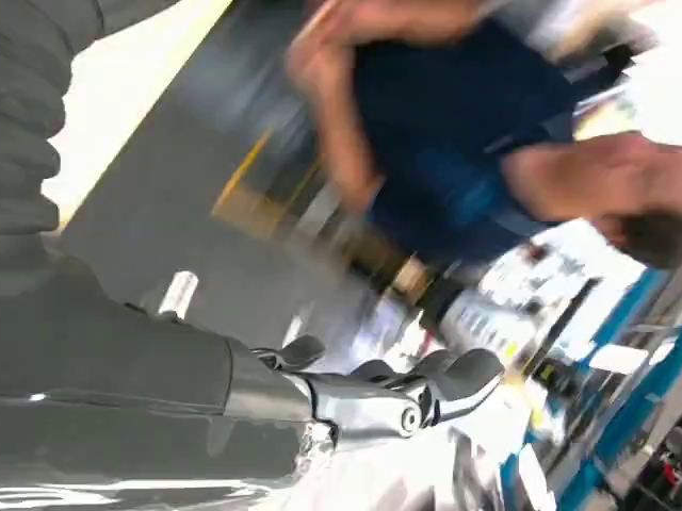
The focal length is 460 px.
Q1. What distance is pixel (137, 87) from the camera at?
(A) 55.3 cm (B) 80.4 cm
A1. (A) 55.3 cm

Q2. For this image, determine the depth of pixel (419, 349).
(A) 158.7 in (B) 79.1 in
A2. (B) 79.1 in

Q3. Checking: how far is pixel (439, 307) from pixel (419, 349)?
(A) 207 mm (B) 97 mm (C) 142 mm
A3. (A) 207 mm

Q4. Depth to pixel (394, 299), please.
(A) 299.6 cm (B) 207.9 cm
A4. (B) 207.9 cm

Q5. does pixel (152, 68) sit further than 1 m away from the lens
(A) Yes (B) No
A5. (B) No

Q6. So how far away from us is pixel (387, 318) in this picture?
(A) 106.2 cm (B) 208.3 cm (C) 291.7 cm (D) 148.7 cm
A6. (B) 208.3 cm

